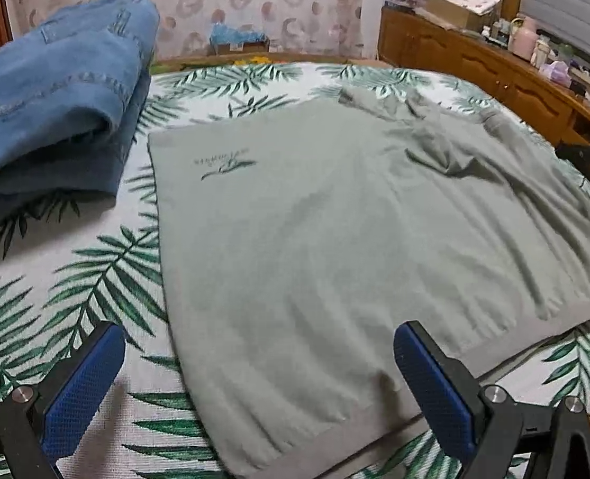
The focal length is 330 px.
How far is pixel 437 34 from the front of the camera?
57.85 inches

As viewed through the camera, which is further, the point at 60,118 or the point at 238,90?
the point at 238,90

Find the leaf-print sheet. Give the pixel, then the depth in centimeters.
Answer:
(18, 303), 12.6 centimeters

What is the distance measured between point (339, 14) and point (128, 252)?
220.1 cm

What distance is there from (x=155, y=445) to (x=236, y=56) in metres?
1.409

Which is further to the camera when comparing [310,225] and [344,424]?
[310,225]

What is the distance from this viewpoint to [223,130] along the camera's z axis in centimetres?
24.8

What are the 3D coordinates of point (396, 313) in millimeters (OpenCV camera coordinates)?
(48, 35, 147)

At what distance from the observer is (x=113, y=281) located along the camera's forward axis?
146 mm

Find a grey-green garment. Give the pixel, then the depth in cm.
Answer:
[351, 229], 18.3 cm

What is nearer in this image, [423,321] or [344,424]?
[344,424]

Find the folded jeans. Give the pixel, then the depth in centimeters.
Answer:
(39,113), 13.2 centimeters

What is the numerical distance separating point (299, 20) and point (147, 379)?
2163 millimetres

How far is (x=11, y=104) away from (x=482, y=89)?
1.779 metres

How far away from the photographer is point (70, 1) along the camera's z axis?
116.4cm

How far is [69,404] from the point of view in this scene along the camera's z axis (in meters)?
0.062

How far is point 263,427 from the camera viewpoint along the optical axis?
0.106m

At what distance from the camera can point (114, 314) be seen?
0.134 m

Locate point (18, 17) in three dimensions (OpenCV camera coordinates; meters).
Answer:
(-1.596, -1.354, 1.055)

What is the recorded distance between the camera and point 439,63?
5.063 feet
